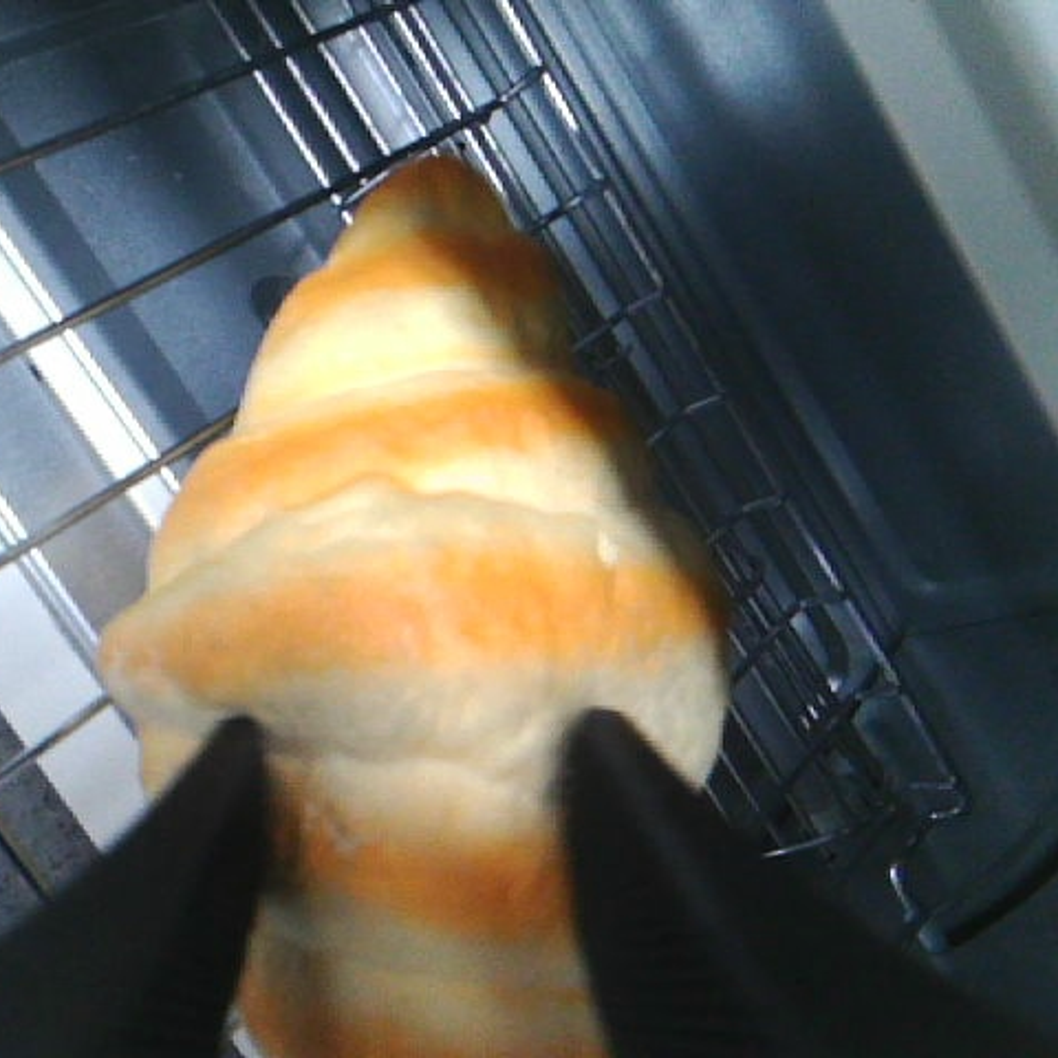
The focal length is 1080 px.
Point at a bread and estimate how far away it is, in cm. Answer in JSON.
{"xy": [422, 560], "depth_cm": 10.9}
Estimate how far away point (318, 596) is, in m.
0.11
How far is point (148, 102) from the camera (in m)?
0.22
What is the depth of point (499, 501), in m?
0.12
